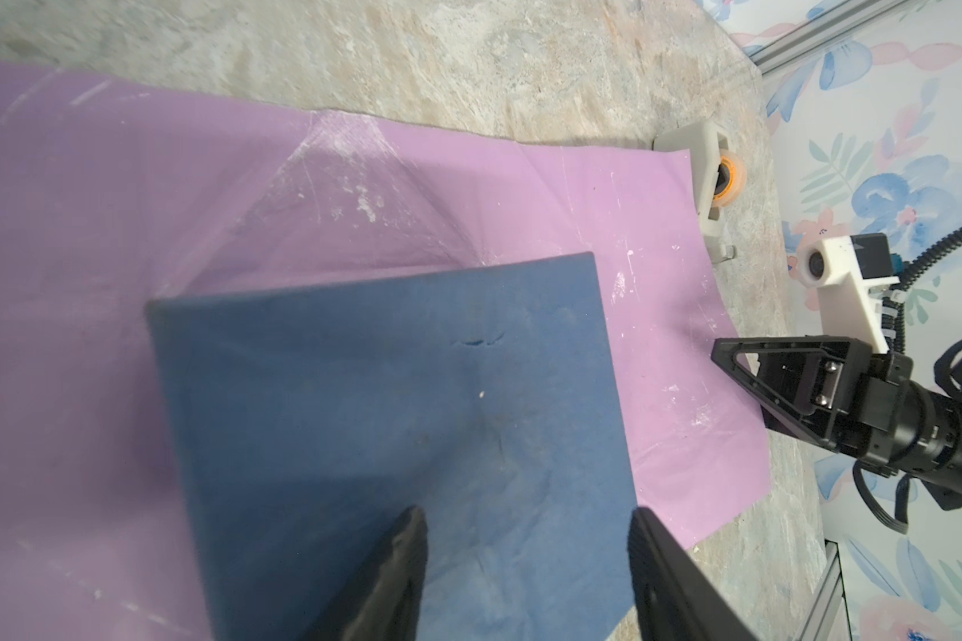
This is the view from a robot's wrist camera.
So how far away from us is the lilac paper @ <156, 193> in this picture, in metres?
0.126 m.
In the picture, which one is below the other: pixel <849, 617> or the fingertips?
Pixel <849, 617>.
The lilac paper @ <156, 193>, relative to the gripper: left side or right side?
Left.
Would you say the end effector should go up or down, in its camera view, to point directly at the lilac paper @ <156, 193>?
Up.
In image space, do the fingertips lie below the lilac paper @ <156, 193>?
Yes.
